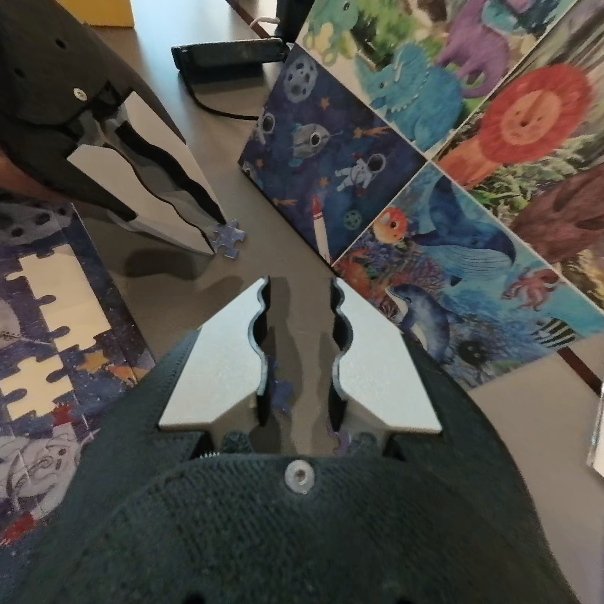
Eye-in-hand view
The distance of the surface at 489,370 from the surface at 169,299 is about 25 cm.
Between the surface at 489,370 and the surface at 352,378, the greater distance from the camera belongs to the surface at 489,370.
The real-world distance between the surface at 352,378 and the surface at 93,373 is approximately 18 cm.
